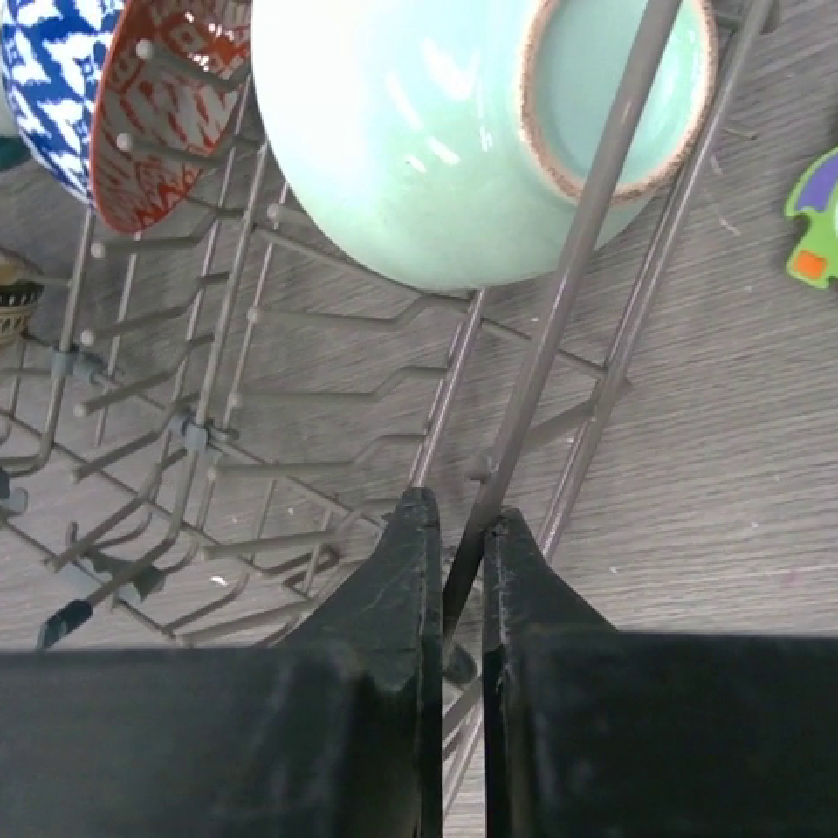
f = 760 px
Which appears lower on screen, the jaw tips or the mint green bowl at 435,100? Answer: the jaw tips
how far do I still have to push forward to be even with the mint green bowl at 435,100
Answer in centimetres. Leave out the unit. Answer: 5.9
